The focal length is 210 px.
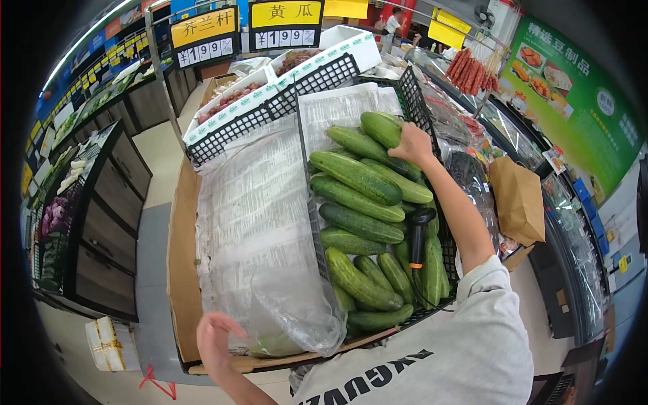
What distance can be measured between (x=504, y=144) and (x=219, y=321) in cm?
262.6

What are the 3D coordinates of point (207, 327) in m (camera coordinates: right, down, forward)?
(-0.172, 0.161, 0.200)

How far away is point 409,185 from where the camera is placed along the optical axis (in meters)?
0.501

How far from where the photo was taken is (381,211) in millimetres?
466

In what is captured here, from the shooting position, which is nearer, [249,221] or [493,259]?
[493,259]

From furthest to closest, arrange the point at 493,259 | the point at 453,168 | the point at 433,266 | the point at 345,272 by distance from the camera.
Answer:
the point at 453,168
the point at 433,266
the point at 345,272
the point at 493,259

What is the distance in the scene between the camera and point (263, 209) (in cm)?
57.6

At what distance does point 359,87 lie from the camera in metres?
0.586

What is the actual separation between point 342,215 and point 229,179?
1.578 ft

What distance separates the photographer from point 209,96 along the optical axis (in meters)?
0.934

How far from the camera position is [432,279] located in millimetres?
483

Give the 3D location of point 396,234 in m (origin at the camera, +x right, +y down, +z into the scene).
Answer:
(0.145, 0.071, 0.495)

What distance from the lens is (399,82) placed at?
680 mm

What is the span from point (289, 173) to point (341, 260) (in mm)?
301

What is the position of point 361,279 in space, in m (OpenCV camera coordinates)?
(0.052, 0.165, 0.443)

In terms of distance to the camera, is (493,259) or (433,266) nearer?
(493,259)

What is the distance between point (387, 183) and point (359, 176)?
60 mm

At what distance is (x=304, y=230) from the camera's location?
53.1cm

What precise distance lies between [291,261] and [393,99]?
23.98 inches

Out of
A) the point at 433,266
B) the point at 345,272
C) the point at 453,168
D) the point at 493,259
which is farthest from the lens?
the point at 453,168

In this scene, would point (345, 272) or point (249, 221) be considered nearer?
point (345, 272)

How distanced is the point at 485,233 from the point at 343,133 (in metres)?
0.384

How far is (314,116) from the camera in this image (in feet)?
1.941
